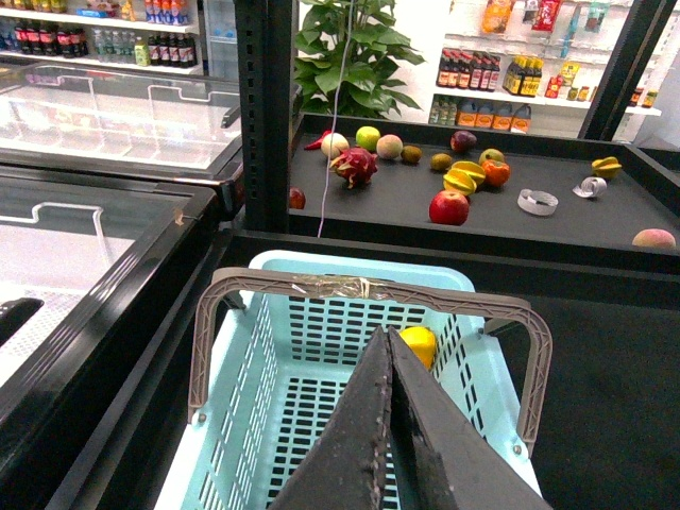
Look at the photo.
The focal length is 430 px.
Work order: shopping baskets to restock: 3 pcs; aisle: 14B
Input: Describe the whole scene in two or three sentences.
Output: A dark, pointed gripper reaches over a pale turquoise basket with a brown handle, which has a yellow object inside. Behind it, assorted fruit and a few white items are spread over a dark surface. Shelves of bottled drinks, a leafy green plant and a chest with a clear top fill the background.
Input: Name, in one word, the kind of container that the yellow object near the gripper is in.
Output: Basket
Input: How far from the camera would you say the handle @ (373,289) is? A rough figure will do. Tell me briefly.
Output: Maybe 32 centimetres.
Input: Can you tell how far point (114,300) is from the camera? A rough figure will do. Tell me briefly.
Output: The depth is 52 centimetres.
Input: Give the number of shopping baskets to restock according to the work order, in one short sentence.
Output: The work order lists 3 pcs to restock.
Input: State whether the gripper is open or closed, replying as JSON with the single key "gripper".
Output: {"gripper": "closed"}
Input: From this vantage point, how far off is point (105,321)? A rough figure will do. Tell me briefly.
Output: I'd say 49 centimetres.
